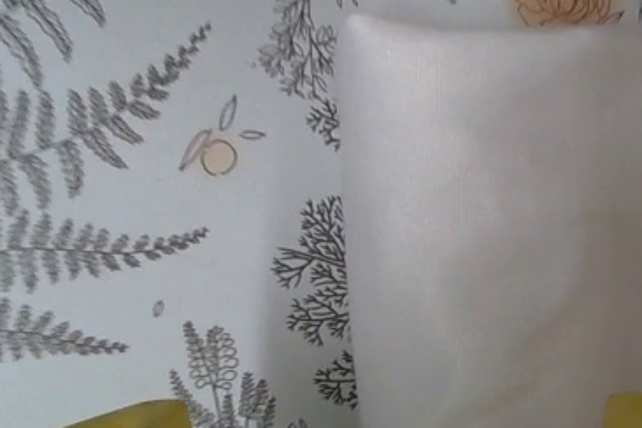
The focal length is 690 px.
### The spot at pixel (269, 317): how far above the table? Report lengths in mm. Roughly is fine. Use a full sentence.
Measured up from the table, the spot at pixel (269, 317) is at 0 millimeters.

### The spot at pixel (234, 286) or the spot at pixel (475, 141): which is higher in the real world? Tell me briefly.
The one that's higher is the spot at pixel (475, 141).

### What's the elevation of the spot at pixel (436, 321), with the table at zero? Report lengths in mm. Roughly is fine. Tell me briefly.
The spot at pixel (436, 321) is 34 millimeters above the table.

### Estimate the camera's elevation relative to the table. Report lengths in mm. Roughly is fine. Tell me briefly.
The lens's height over the table is 149 millimeters.

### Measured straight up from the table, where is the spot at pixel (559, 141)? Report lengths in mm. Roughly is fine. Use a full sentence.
Measured up from the table, the spot at pixel (559, 141) is at 37 millimeters.

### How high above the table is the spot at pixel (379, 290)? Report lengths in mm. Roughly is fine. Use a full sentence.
Relative to the table, the height of the spot at pixel (379, 290) is 27 millimeters.

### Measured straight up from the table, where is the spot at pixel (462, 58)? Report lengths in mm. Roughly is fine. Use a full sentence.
Measured up from the table, the spot at pixel (462, 58) is at 34 millimeters.

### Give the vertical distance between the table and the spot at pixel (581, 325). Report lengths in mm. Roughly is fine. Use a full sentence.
Measured up from the table, the spot at pixel (581, 325) is at 37 millimeters.

